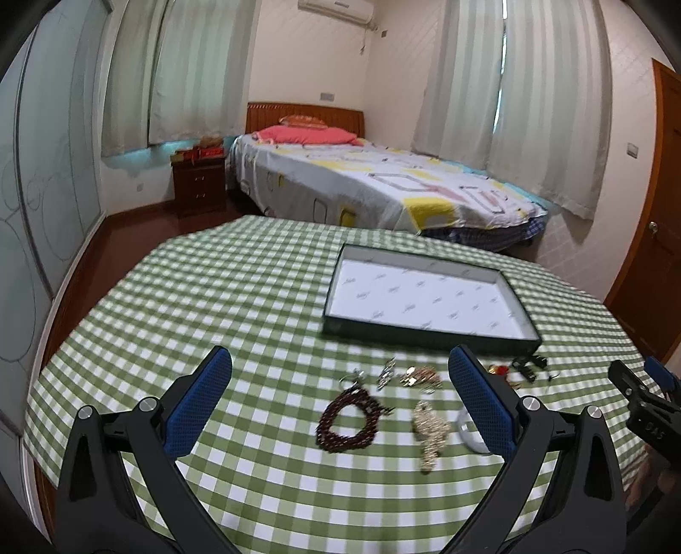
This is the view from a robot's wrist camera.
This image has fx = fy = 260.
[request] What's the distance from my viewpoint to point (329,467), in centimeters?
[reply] 18.8 centimeters
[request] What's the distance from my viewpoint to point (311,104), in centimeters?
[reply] 233.0 centimeters
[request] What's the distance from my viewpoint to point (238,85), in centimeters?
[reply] 173.3 centimeters
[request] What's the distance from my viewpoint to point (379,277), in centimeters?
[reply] 45.9 centimeters
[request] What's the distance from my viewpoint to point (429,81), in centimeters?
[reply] 173.3 centimeters
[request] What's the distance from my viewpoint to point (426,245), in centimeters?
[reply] 63.3 centimeters
